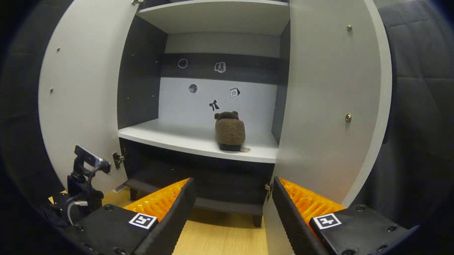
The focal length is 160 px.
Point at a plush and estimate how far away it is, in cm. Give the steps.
Position in the image: (228, 125)
Edge pixels: (216, 132), (244, 130)
Size in pixels = sqrt((244 - 216)**2 + (132 - 130)**2) = 28 px
Actual size ~ 7.0 cm
Distance from the camera = focal length * actual size / size in pixels = 160 * 7.0 / 28 = 40.0 cm
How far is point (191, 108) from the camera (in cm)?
63.5
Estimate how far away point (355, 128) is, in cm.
10.7
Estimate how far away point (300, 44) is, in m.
0.248
